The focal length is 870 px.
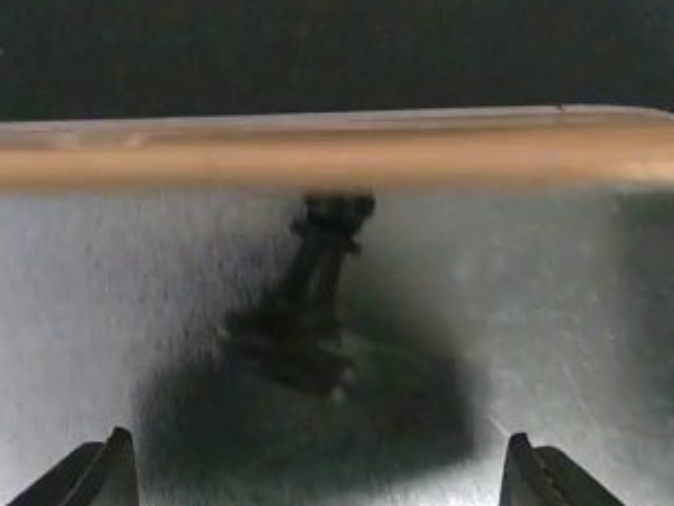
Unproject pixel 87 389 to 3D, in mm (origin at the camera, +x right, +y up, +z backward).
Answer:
(-30, -16, -104)

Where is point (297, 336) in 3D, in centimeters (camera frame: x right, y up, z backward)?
(-0.5, -1.0, -10.5)

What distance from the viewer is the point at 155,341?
0.104m

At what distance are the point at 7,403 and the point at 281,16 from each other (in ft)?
0.184

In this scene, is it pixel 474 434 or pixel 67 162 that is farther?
pixel 474 434

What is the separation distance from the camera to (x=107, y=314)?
103 mm

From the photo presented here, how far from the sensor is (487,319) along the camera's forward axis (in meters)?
0.108

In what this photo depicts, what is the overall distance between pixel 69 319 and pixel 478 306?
49 millimetres

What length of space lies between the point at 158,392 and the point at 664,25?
76 millimetres

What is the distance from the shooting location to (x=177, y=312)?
10.3cm

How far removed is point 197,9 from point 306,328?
0.130 ft

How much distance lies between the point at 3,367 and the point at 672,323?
8.3 centimetres

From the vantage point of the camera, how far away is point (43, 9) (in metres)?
0.097

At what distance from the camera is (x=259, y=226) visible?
0.102 meters

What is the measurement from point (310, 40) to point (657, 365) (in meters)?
0.060

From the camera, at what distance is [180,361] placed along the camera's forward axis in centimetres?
10.4

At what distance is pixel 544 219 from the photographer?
10.7cm

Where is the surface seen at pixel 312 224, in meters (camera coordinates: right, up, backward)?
(-0.003, 0.004, -0.102)

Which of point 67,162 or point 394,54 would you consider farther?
point 394,54

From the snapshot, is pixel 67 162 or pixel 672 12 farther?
pixel 672 12

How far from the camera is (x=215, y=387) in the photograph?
0.345ft
